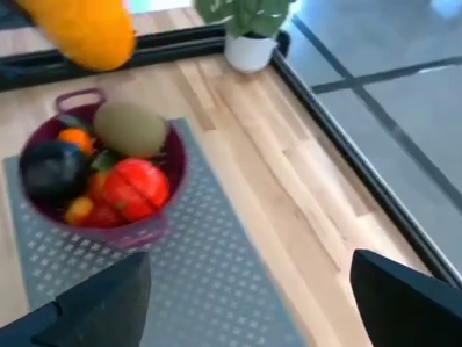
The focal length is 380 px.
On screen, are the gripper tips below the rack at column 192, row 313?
no
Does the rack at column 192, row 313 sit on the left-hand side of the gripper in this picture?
yes
